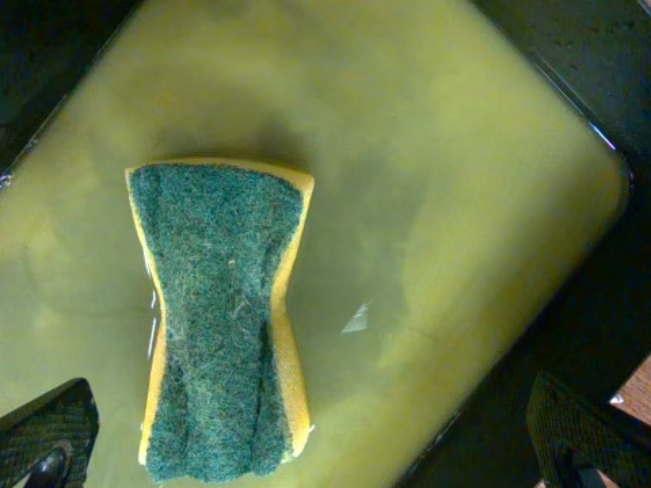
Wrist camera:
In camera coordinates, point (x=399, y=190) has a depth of 6.0 inches.
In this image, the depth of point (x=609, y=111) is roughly 5.9 inches.
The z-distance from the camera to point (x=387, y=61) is 5.7 inches.
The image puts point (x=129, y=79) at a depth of 5.2 inches.
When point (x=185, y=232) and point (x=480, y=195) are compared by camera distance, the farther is point (x=480, y=195).
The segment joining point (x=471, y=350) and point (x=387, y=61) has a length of 4.3 inches.
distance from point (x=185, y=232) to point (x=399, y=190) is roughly 2.9 inches
